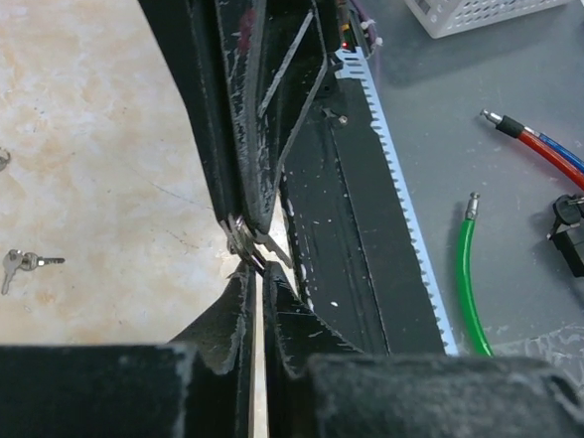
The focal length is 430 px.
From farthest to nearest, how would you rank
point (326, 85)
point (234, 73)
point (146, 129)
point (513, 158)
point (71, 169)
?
point (513, 158) > point (326, 85) > point (146, 129) > point (71, 169) > point (234, 73)

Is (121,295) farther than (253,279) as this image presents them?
Yes

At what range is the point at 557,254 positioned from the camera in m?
0.46

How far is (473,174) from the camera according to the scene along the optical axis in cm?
48.0

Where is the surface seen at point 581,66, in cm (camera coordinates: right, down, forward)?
(38.9, -20.6, 60.3)

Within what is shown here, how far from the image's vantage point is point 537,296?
1.435 feet

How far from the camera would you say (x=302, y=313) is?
9.9 cm

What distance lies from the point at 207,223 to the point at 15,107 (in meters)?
0.21

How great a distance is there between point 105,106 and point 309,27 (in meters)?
0.31

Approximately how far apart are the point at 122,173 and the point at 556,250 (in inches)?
17.49

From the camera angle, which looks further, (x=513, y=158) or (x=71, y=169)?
(x=513, y=158)

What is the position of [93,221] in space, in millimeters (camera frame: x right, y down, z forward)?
(-172, 3, 359)

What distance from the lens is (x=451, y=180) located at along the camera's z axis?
18.48 inches

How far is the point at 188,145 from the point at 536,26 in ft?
1.72

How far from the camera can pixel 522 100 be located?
547 mm

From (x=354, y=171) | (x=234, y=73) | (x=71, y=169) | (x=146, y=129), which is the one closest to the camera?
(x=234, y=73)

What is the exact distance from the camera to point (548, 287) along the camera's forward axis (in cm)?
44.5

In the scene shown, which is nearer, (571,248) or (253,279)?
(253,279)

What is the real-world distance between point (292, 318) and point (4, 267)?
0.33 meters

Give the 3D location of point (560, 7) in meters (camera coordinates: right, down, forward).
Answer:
(0.388, -0.307, 0.647)

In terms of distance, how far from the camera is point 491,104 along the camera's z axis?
0.53 metres

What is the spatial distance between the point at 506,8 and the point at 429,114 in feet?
0.66

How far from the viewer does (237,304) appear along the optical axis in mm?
103
